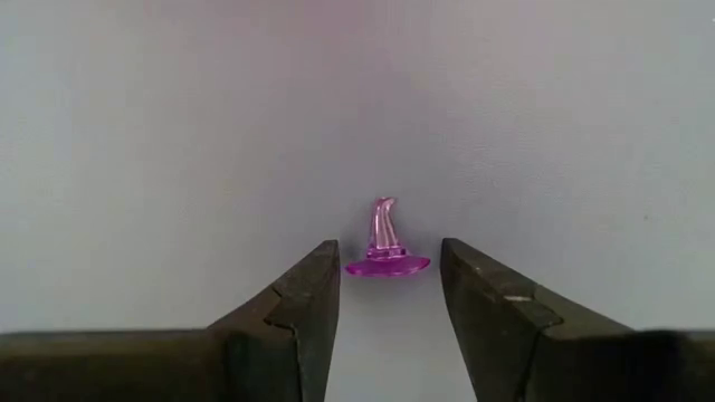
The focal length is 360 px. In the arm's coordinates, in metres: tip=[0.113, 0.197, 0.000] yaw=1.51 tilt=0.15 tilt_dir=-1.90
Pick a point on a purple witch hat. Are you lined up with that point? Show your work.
Purple witch hat: at (388, 248)
Where the gripper would land: (390, 261)
Offset right in the picture: about -0.001 m
Offset up in the picture: about 0.004 m
Picture right, in the arm's axes = (cos(yaw), sin(yaw)) = (cos(1.51), sin(1.51)) = (0.061, 0.998)
Picture up, in the arm's axes = (-sin(yaw), cos(yaw)) = (-0.998, 0.061)
Move = offset right * picture right + offset up * picture up = -0.001 * (0.061, 0.998) + 0.004 * (-0.998, 0.061) = (-0.004, -0.001) m
Target = tip + move = (0.113, 0.197) + (-0.004, -0.001) = (0.109, 0.196) m
Distance to move = sqrt((-0.004)^2 + (-0.001)^2) = 0.004 m
Lined up (within 0.02 m)? 0.004 < 0.02, so yes
